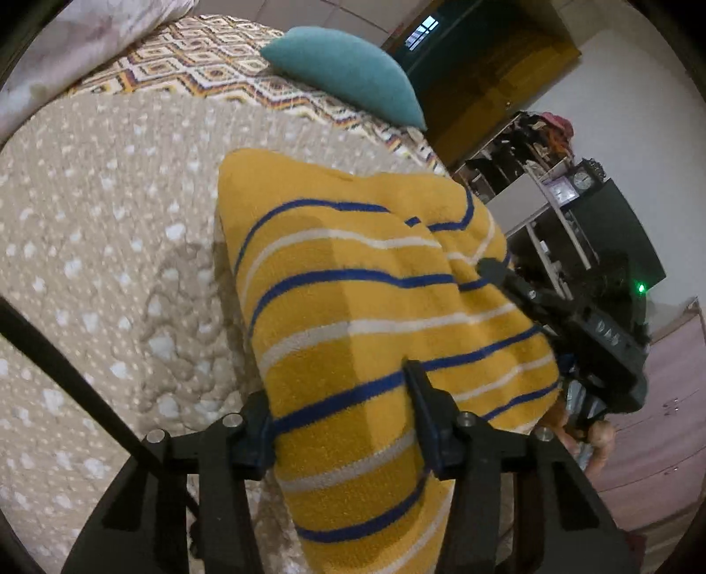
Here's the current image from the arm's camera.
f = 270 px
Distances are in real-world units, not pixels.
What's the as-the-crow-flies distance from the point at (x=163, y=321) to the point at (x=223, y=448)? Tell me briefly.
Around 5.2in, point to point.

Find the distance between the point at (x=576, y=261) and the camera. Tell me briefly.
It's about 47.5in away.

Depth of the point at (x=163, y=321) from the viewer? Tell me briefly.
Somewhere near 6.1in.

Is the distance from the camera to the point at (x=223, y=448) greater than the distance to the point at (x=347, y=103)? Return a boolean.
False

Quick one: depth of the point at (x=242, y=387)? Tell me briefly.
Around 6.6in.

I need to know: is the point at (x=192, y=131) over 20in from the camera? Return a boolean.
False

